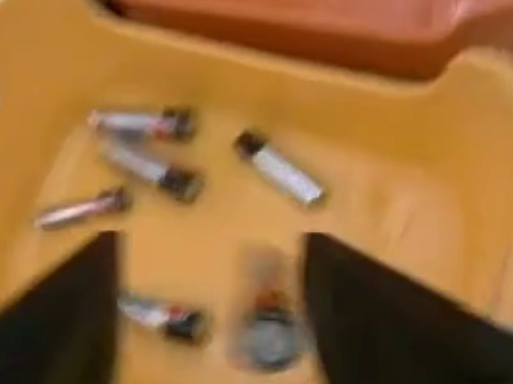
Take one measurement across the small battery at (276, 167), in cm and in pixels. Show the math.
Actual size ~ 4.3 cm
Edges: (239, 135), (317, 202)
Apparent size = sqrt((317 - 239)**2 + (202 - 135)**2) = 103 px
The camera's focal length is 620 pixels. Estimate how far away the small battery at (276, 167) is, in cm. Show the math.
Depth = focal length * actual size / apparent size = 620 * 4.3 / 103 = 25.9 cm
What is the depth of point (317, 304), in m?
0.099
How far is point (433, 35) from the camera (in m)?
0.198
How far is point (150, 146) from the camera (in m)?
0.280
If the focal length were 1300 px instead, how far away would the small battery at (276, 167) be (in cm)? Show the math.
Depth = focal length * actual size / apparent size = 1300 * 4.3 / 103 = 54.3 cm
